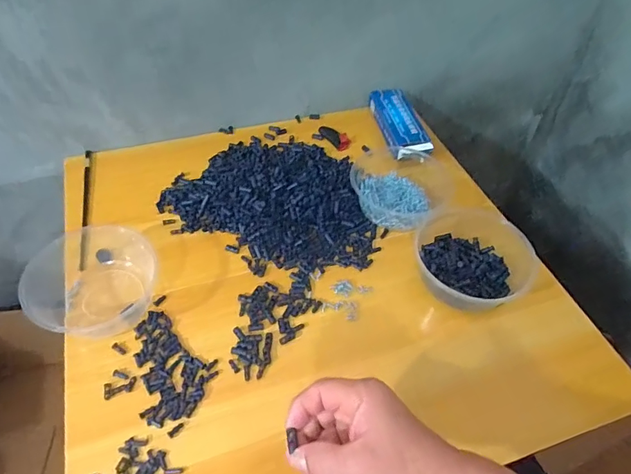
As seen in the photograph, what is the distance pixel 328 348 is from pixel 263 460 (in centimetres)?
13.2

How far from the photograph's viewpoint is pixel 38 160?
0.664 meters

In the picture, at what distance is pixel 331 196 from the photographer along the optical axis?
24.90 inches

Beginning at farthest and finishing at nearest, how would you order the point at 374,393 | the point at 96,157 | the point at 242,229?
1. the point at 96,157
2. the point at 242,229
3. the point at 374,393

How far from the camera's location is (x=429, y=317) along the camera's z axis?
54.5cm

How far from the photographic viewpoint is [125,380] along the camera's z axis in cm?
47.4

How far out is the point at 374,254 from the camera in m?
0.595

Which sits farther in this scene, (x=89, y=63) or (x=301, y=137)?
(x=301, y=137)

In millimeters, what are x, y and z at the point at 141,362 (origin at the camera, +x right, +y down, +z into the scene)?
(-188, 136, 488)

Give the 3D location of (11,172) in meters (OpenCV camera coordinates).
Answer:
(-0.452, -0.095, 0.663)

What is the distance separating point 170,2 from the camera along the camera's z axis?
0.584 m

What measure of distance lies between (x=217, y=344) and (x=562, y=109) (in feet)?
2.609

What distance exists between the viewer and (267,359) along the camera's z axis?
497 mm

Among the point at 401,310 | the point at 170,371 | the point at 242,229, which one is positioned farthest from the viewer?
the point at 242,229

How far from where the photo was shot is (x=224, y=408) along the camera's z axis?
1.526 feet

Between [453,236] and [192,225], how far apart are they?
0.349m

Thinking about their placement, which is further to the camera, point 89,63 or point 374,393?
point 89,63

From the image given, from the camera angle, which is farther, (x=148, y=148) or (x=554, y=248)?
(x=554, y=248)

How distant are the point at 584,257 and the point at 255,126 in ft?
2.350

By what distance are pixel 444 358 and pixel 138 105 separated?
1.788 ft

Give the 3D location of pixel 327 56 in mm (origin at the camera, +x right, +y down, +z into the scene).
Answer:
(18, -287, 725)

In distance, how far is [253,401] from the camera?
18.45 inches

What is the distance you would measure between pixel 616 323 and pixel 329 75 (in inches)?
29.17
